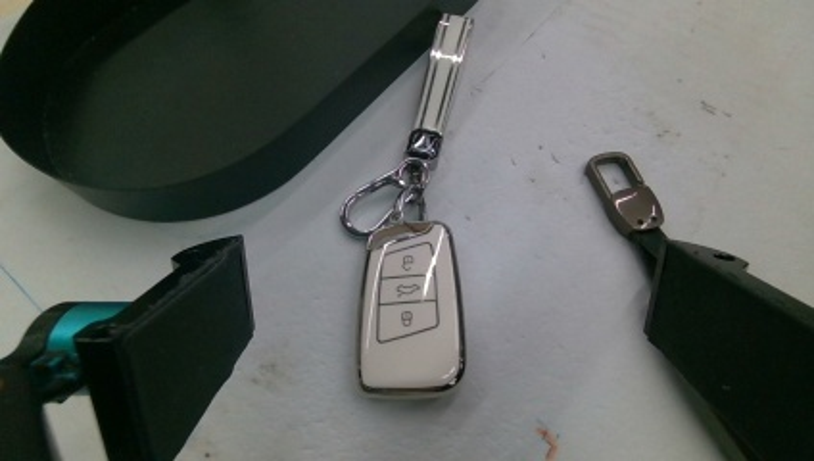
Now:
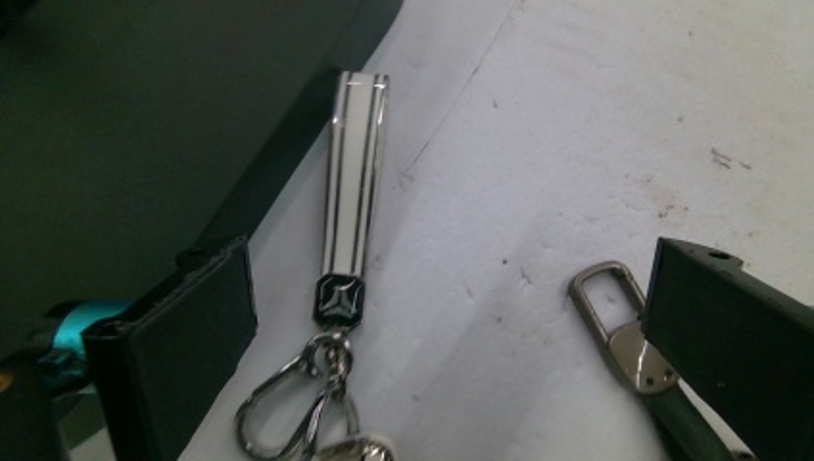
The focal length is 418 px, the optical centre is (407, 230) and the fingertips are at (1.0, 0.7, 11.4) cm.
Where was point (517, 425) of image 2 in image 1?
[540, 246]
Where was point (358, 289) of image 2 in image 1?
[437, 140]
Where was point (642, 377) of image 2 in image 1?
[634, 219]
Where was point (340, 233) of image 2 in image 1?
[429, 108]
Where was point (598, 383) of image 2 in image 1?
[602, 230]
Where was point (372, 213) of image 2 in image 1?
[451, 103]
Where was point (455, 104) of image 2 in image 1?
[515, 52]
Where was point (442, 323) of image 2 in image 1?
[491, 176]
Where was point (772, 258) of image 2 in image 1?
[743, 172]
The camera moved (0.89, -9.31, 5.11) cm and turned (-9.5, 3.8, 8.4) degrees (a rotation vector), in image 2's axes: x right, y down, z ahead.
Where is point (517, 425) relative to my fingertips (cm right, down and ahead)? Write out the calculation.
In image 1: (540, 246)
Lens distortion: small
With the camera's turn undone = (540, 246) rotated by (9.5, -3.8, -8.4) degrees = (507, 159)
Parallax in y = 159 - 425 = -266 px
Pixels from centre = 159 - 230 = -71 px
Depth = (focal length * move down - pixels from centre * move ahead) / parallax = (418 * (-9.31) - (-71) * 5.11) / (-266) = (-3891.58 - (-362.81)) / (-266) = -3528.77 / (-266) = 13.3 cm
Right of the camera = (x - centre x) * depth / focal length = (517 - 407) * 13.3 / 418 = 3.5 cm
Down from the camera = (y - centre y) * depth / focal length = (425 - 230) * 13.3 / 418 = 6.2 cm
Offset = (right, down, depth) - fingertips = (3.5, 6.2, 13.3) - (1.0, 0.7, 11.4) = (2.5, 5.5, 1.9) cm
Would the fingertips close on that exact spot? no
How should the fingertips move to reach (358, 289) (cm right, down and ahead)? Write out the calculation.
In image 1: (437, 140)
Lens distortion: small
With the camera's turn undone = (437, 140) rotated by (9.5, -3.8, -8.4) degrees = (391, 63)
Parallax in y = 63 - 289 = -226 px
Pixels from centre = 63 - 230 = -167 px
Depth = (focal length * move down - pixels from centre * move ahead) / parallax = (418 * (-9.31) - (-167) * 5.11) / (-226) = (-3891.58 - (-853.37)) / (-226) = -3038.21 / (-226) = 13.4 cm
Right of the camera = (x - centre x) * depth / focal length = (358 - 407) * 13.4 / 418 = -1.6 cm
Down from the camera = (y - centre y) * depth / focal length = (289 - 230) * 13.4 / 418 = 1.9 cm
Offset = (right, down, depth) - fingertips = (-1.6, 1.9, 13.4) - (1.0, 0.7, 11.4) = (-2.6, 1.2, 2.0) cm
Would the fingertips close on that exact spot? no
